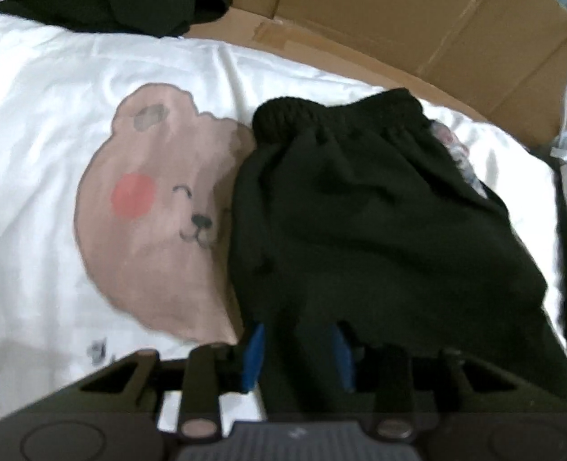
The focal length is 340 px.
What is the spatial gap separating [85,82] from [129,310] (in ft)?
0.707

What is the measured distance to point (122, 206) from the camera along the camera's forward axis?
22.4 centimetres

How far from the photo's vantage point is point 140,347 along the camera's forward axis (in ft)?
0.640

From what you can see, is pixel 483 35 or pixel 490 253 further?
pixel 483 35

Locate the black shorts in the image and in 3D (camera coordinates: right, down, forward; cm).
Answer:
(359, 212), at (5.2, -1.2, 22.3)

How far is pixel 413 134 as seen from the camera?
0.837 ft

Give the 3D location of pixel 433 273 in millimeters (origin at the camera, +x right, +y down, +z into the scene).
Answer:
(115, 32, 236)

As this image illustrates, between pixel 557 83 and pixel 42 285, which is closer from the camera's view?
pixel 42 285

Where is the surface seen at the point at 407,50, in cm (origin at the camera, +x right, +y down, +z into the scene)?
(15.3, -23.1, 35.6)

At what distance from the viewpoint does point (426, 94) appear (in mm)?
378

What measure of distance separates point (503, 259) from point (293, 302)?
19.1cm

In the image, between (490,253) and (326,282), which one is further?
(490,253)

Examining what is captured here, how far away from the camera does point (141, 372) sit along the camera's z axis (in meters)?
0.080

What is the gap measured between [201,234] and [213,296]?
4.4 cm

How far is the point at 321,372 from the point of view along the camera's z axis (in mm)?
193

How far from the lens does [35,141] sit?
223mm

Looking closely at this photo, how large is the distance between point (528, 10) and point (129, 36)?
433 millimetres

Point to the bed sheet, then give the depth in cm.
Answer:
(52, 91), 24.0 cm

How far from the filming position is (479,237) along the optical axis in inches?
9.84
